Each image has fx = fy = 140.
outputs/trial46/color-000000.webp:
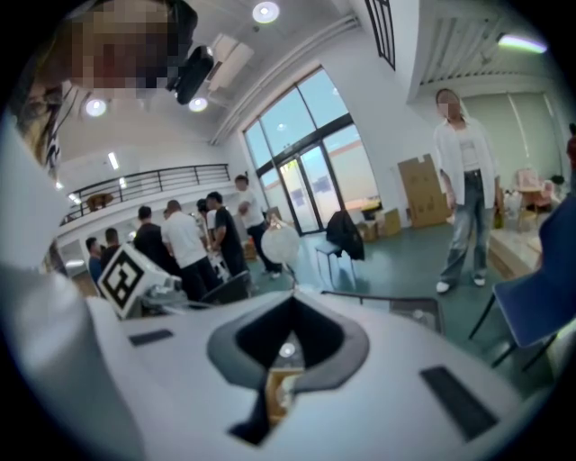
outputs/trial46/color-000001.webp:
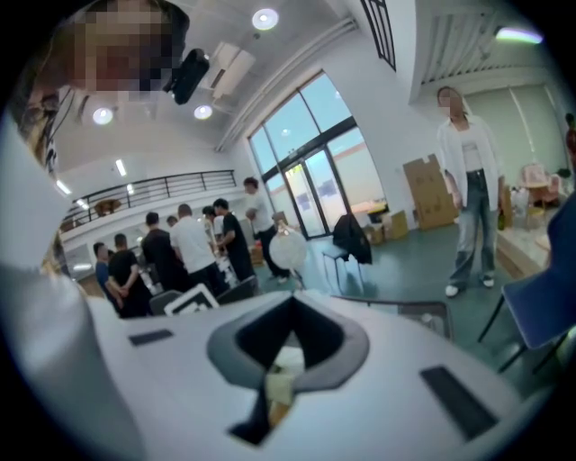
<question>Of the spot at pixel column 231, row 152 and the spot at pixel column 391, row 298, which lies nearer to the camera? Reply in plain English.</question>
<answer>Comparing the spot at pixel column 231, row 152 and the spot at pixel column 391, row 298, the smaller distance from the camera belongs to the spot at pixel column 391, row 298.</answer>
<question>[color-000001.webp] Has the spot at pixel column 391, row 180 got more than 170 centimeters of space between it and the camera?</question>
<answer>yes</answer>
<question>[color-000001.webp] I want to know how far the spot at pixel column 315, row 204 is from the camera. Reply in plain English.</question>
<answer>The z-distance from the camera to the spot at pixel column 315, row 204 is 372 centimeters.</answer>
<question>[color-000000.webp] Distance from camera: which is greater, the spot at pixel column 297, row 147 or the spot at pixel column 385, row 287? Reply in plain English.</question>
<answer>Between the spot at pixel column 297, row 147 and the spot at pixel column 385, row 287, the more distant from the lens is the spot at pixel column 297, row 147.</answer>
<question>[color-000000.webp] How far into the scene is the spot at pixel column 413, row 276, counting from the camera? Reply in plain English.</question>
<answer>The z-distance from the camera to the spot at pixel column 413, row 276 is 108 centimeters.</answer>
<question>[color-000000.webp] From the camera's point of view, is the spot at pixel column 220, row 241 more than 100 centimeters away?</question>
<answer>yes</answer>
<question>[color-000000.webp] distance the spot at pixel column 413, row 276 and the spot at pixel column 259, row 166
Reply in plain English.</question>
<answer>Measured point to point, the spot at pixel column 413, row 276 and the spot at pixel column 259, row 166 are 484 centimeters apart.</answer>
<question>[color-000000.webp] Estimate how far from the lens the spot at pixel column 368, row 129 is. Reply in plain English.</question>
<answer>The spot at pixel column 368, row 129 appears at a camera distance of 216 centimeters.</answer>
